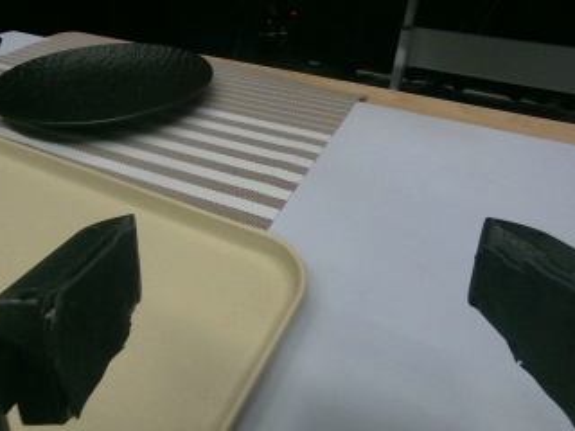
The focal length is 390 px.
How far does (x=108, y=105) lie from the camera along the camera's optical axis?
354mm

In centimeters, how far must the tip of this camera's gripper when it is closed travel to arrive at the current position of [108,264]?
5.4

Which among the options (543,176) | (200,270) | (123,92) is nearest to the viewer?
(200,270)

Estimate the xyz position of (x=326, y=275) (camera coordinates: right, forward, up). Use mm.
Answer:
(21, 218, -33)

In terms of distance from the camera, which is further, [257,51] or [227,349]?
[257,51]

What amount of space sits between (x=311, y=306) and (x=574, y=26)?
171.2 cm

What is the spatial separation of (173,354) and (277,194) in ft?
0.439

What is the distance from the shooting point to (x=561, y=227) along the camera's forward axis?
26.0cm

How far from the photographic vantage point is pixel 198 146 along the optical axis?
31.8 centimetres

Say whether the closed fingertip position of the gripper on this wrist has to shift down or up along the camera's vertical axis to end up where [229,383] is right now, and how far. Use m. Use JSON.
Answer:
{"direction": "down", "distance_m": 0.063}

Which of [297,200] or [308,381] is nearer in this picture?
[308,381]

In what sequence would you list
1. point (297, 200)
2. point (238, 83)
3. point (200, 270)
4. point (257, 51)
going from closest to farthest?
1. point (200, 270)
2. point (297, 200)
3. point (238, 83)
4. point (257, 51)

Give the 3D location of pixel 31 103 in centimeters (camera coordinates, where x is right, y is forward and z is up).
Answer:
(-23.5, 34.3, 10.3)

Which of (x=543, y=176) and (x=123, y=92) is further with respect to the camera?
(x=123, y=92)

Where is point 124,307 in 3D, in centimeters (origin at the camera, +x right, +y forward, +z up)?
(-3.5, 8.1, -2.0)

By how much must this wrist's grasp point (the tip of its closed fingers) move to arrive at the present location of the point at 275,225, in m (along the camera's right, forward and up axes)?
(-0.010, 0.136, 0.002)

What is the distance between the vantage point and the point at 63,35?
552 mm

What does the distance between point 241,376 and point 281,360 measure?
2.0 cm

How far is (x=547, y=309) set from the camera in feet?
0.231

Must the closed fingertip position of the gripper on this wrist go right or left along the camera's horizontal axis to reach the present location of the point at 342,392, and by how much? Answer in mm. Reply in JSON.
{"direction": "right", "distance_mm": 21}

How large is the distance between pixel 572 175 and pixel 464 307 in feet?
0.593

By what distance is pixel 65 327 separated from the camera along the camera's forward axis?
61 millimetres

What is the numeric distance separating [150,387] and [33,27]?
1249mm

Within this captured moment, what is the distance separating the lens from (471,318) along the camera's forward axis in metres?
0.201

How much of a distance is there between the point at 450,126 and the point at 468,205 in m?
0.119

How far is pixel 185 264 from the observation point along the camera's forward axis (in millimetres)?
215

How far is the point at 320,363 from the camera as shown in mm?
178
